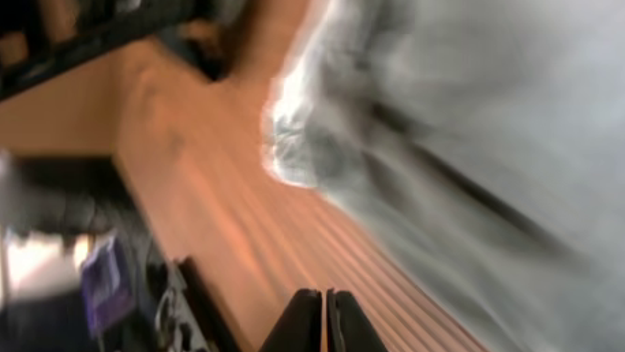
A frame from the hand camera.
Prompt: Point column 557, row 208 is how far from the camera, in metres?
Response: Around 0.158 metres.

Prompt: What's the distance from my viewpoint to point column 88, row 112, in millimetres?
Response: Around 747 millimetres.

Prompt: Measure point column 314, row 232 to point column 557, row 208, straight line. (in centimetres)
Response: Around 16.0 centimetres.

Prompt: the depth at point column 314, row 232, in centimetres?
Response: Around 29.0 centimetres.

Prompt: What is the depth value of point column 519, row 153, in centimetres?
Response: Around 16.8 centimetres.

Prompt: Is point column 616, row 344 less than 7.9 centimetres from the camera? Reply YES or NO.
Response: NO.

